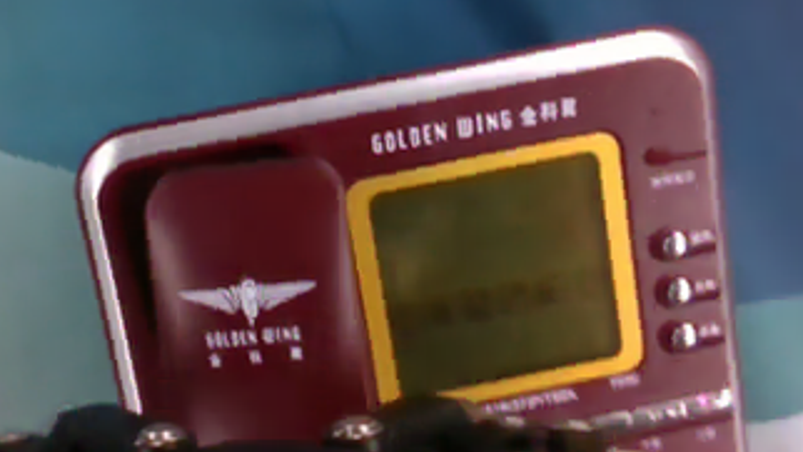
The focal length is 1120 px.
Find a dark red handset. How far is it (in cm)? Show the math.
Pixel: (265, 360)
Edges: (155, 310), (354, 294)
Size in the image = sqrt((354 - 155)**2 + (310 - 294)**2) = 200 px
Physical size ~ 4.8 cm
Depth = focal length * physical size / size in the image = 1120 * 4.8 / 200 = 26.9 cm
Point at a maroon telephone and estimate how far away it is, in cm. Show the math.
Pixel: (432, 233)
Edges: (111, 348), (727, 291)
Size in the image = sqrt((727 - 111)**2 + (348 - 291)**2) = 619 px
Physical size ~ 15.8 cm
Depth = focal length * physical size / size in the image = 1120 * 15.8 / 619 = 28.6 cm
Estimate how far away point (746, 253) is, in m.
0.359
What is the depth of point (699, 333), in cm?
28.9
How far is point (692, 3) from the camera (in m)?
0.361
